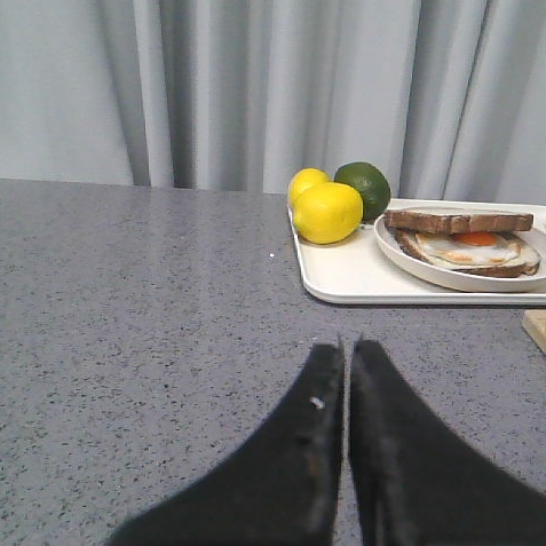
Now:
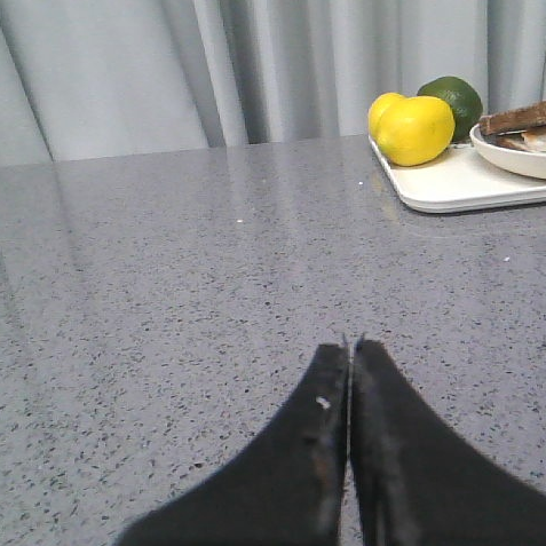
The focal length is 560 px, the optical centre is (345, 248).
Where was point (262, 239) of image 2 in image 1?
[171, 309]
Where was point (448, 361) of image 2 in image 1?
hidden
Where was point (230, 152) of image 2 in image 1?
[154, 195]
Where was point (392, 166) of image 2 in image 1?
[303, 243]
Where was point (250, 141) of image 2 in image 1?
[175, 182]
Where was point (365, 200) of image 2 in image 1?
[272, 277]
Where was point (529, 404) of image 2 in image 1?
hidden
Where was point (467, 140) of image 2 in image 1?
[373, 224]
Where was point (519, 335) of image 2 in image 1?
hidden
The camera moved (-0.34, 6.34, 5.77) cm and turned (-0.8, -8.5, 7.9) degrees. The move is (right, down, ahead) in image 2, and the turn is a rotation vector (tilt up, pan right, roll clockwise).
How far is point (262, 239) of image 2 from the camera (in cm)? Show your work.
Same point in image 1: (171, 309)
Lens distortion: small
Corrected for the turn = (171, 309) rotated by (0.8, 8.5, -7.9) degrees = (268, 316)
Parallax in y = 316 − 239 = 77 px
Pixels from centre = 316 − 248 = 68 px
Depth = (focal length × move down − pixels from centre × move ahead) ÷ parallax = (560 × 6.34 − 68 × 5.77) ÷ 77 = (3550.4 − 392.36) ÷ 77 = 3158.04 ÷ 77 = 41.0 cm
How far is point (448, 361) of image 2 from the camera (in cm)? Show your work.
Same point in image 1: hidden, so can't triangulate
Estimated depth ≈ 25.7 cm
